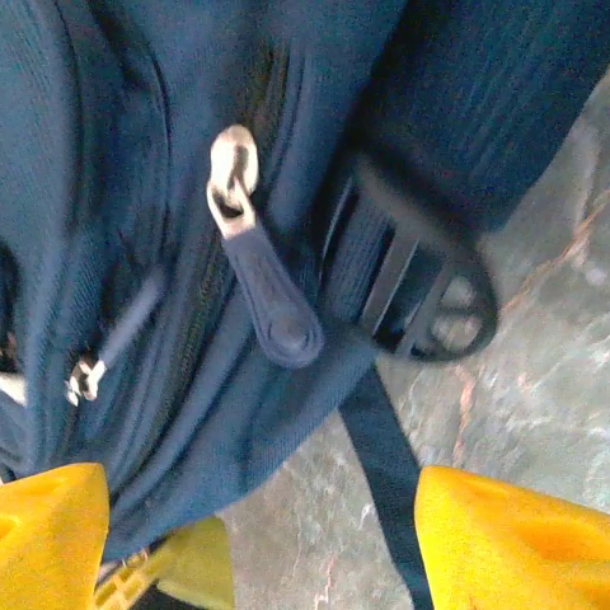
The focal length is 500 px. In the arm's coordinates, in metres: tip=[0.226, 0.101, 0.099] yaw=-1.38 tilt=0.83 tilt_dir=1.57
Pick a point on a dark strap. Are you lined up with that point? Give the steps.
Dark strap: pixel (390, 472)
Where the gripper would land if it went straight down: (471, 357)
Gap right in the image ≈ -0.022 m
Gap up in the image ≈ -0.053 m
Image right, in the arm's axes = (cos(yaw), sin(yaw)) = (cos(-1.38), sin(-1.38)) = (0.190, -0.982)
Image up, in the arm's axes = (-sin(yaw), cos(yaw)) = (0.982, 0.190)
Move = gap right × image right + gap up × image up = -0.022 × (0.190, -0.982) + (-0.053) × (0.982, 0.190) = (-0.056, 0.012) m
Goal = tip + move = (0.226, 0.101) + (-0.056, 0.012) = (0.170, 0.113) m
Length of the move = √((-0.056)² + 0.012²) = 0.057 m
Lined up (within 0.02 m)? 0.057 ≥ 0.02, so no
